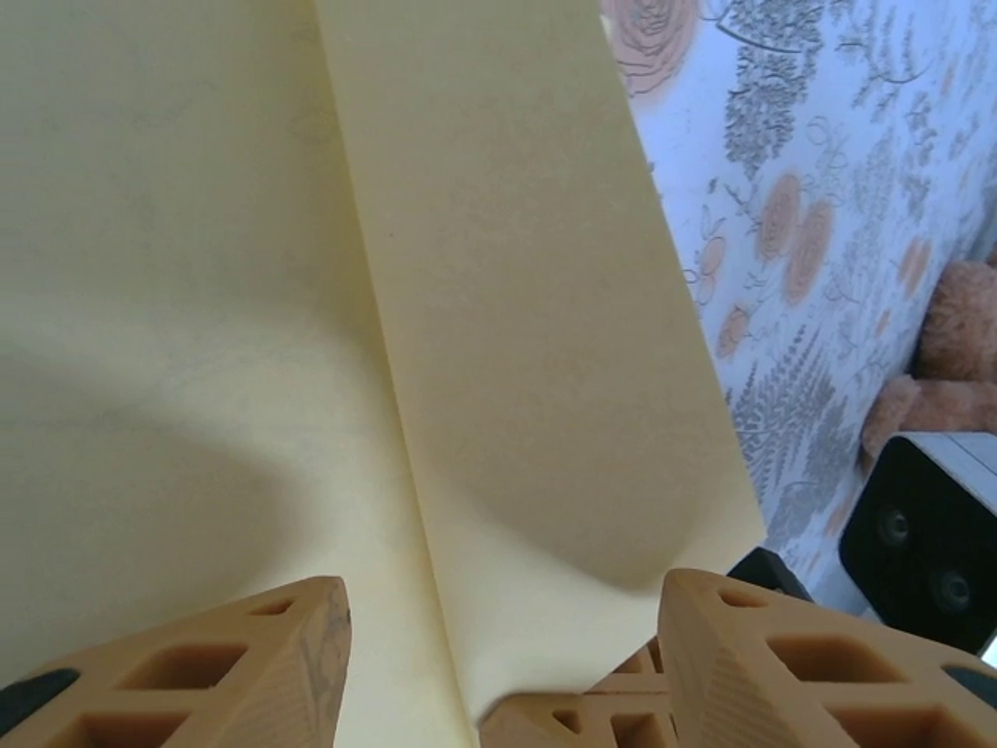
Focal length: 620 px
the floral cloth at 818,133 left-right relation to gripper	right
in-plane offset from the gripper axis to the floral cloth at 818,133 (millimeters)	102 right and 58 up
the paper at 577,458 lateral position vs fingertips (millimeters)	11 right
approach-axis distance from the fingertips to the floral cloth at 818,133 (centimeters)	14.3
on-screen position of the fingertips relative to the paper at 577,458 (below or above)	below
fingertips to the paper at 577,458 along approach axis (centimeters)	1.1
